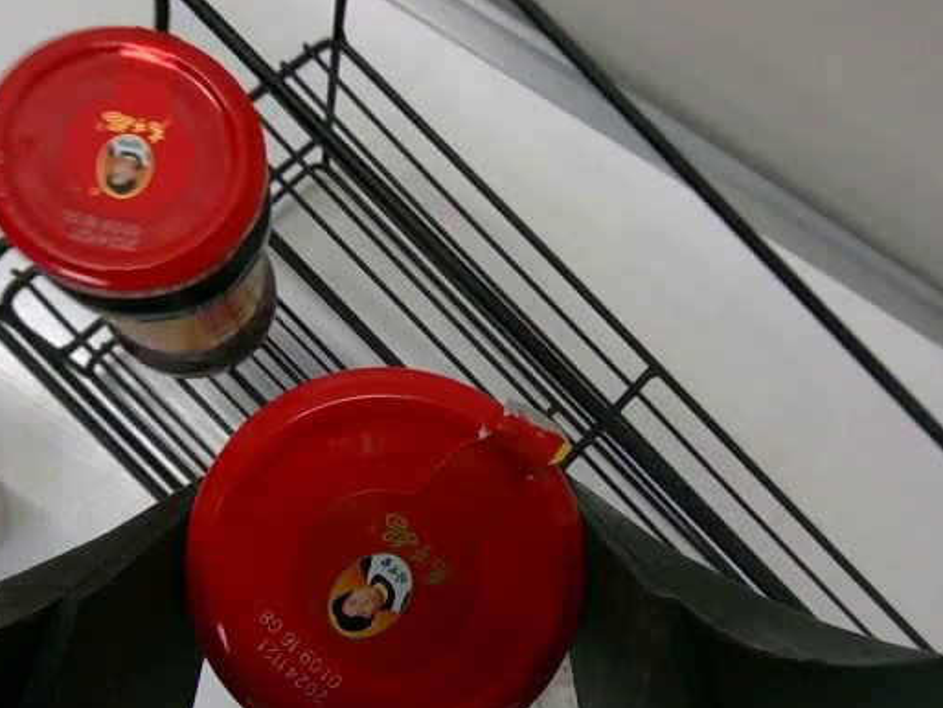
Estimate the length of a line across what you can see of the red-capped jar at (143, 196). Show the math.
Physical size ≈ 6.4 cm
Edges: (63, 286), (240, 89)
Size in pixels = √((240 - 63)² + (286 - 89)²) = 265 px
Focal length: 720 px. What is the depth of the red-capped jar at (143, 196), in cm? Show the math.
Distance from the camera = focal length · physical size / size in pixels = 720 · 6.4 / 265 = 17.4 cm
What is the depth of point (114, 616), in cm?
9.7
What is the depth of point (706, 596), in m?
0.086
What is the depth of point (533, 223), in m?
0.483
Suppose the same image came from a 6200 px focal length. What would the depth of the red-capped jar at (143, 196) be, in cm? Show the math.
Distance from the camera = focal length · physical size / size in pixels = 6200 · 6.4 / 265 = 149.7 cm
